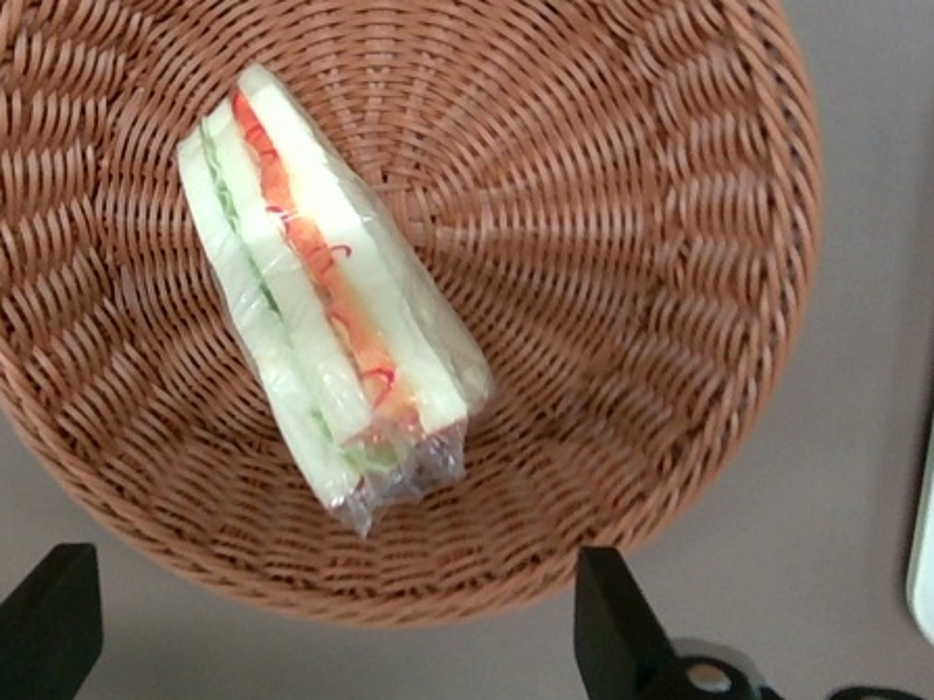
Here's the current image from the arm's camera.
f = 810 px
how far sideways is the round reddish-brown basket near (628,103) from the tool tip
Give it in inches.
right by 3.8
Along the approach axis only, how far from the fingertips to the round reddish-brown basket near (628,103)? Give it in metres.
0.153
